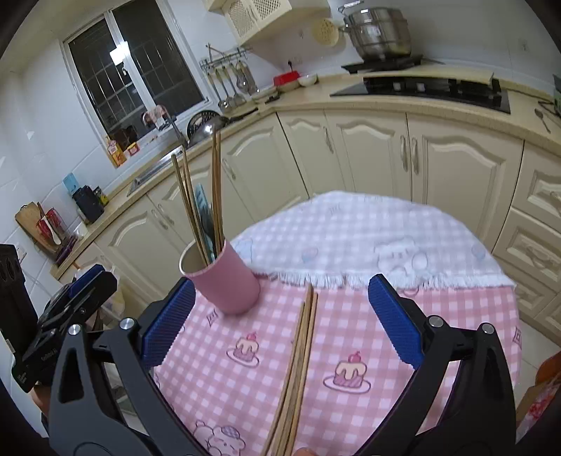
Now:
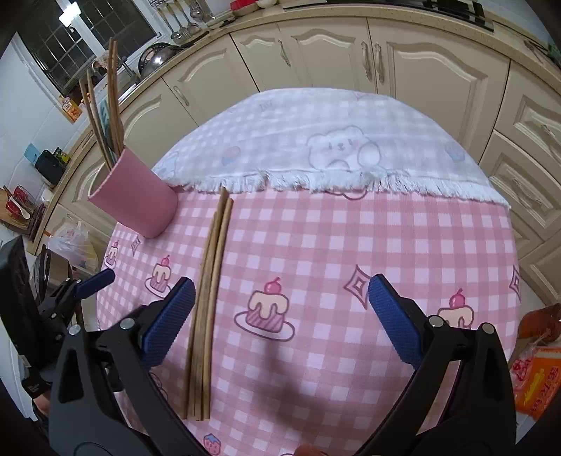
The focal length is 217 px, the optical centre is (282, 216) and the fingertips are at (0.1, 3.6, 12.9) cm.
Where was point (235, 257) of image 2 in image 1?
[323, 338]
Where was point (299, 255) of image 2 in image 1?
[373, 335]
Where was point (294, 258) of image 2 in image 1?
[370, 338]
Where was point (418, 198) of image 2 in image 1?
[452, 291]
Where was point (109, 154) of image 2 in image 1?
[203, 239]
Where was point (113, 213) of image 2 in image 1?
[205, 292]
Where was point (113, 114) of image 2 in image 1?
[217, 206]
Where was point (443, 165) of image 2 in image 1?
[469, 264]
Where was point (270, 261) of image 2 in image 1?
[352, 340]
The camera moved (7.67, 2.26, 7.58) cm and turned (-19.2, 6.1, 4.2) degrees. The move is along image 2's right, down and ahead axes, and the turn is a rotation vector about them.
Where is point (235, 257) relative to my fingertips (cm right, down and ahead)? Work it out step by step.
In image 1: (323, 338)
Lens distortion: too large to triangulate
Estimated depth ≈ 20.2 cm
Right of the camera ≈ -4.6 cm
Down from the camera ≈ 4.0 cm
From the fingertips = (right, down, depth) − fingertips = (-4.6, 4.0, 20.2) − (0.1, 3.6, 12.9) = (-4.7, 0.4, 7.3) cm
Is that point where the fingertips would close? no
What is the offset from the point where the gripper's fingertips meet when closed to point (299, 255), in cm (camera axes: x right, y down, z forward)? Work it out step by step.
In image 1: (373, 335)
Lens distortion: too large to triangulate
Estimated depth ≈ 18.2 cm
Right of the camera = (x − centre x) × depth / focal length = (299 − 282) × 18.2 / 217 = 1.4 cm
Down from the camera = (y − centre y) × depth / focal length = (255 − 216) × 18.2 / 217 = 3.3 cm
From the fingertips = (right, down, depth) − fingertips = (1.4, 3.3, 18.2) − (0.1, 3.6, 12.9) = (1.3, -0.3, 5.3) cm
Is that point where the fingertips would close? no
